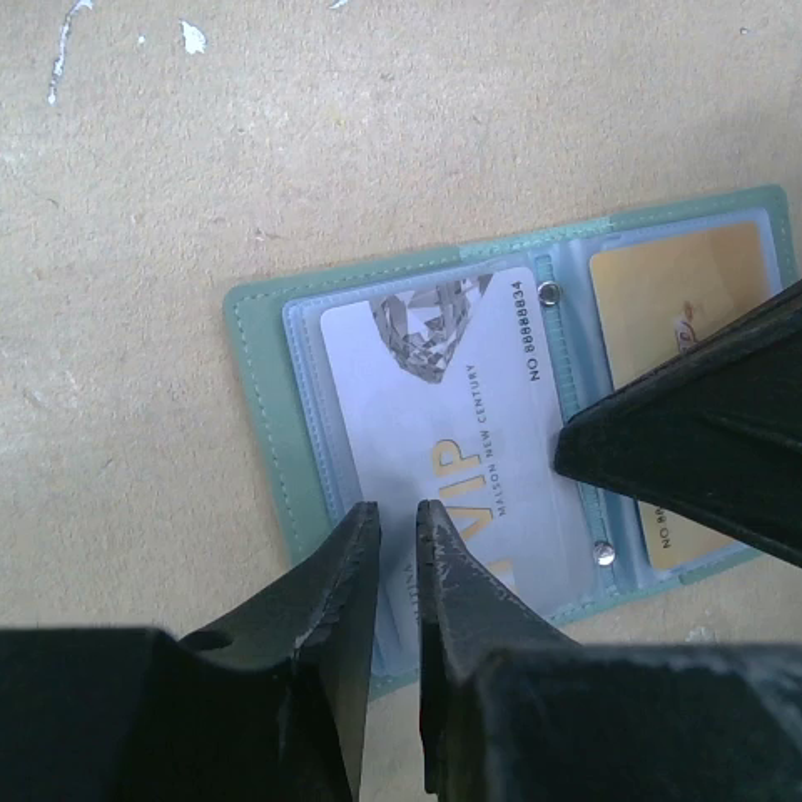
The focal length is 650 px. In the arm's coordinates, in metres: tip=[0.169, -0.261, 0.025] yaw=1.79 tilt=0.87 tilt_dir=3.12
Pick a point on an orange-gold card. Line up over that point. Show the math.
Orange-gold card: pixel (672, 291)
Where the gripper would land: (389, 509)
Error right in the picture ≈ 0.079 m
Error up in the picture ≈ 0.057 m
Picture right, in the arm's axes = (cos(yaw), sin(yaw)) = (cos(1.79), sin(1.79)) = (-0.217, 0.976)
Picture up, in the arm's axes = (-sin(yaw), cos(yaw)) = (-0.976, -0.217)
Move = error right × picture right + error up × picture up = 0.079 × (-0.217, 0.976) + 0.057 × (-0.976, -0.217) = (-0.073, 0.065) m
Goal = tip + move = (0.169, -0.261) + (-0.073, 0.065) = (0.096, -0.196) m
Length of the move = √((-0.073)² + 0.065²) = 0.098 m
Lined up before moving (within 0.02 m)? 0.098 ≥ 0.02, so no
